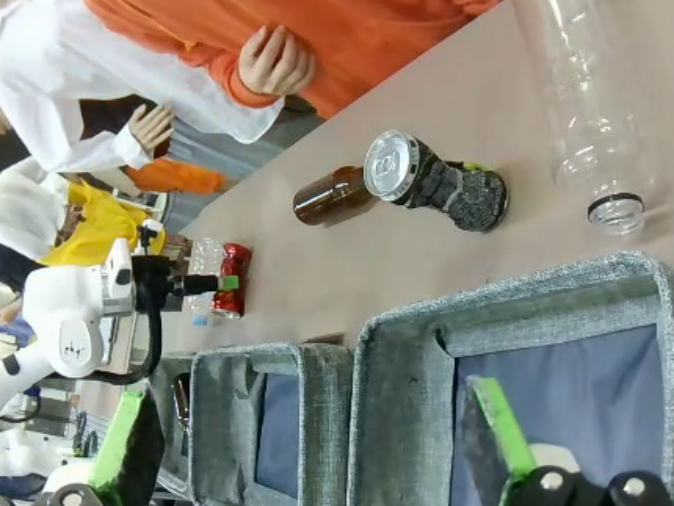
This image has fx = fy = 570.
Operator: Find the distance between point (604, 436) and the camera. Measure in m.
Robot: 0.357m.
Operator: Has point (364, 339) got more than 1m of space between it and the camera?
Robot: No.
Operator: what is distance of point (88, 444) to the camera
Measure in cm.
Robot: 252.8cm.
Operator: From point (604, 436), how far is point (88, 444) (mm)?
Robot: 2716mm.
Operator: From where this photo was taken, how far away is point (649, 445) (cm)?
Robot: 32.4cm.
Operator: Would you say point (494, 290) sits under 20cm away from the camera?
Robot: No.
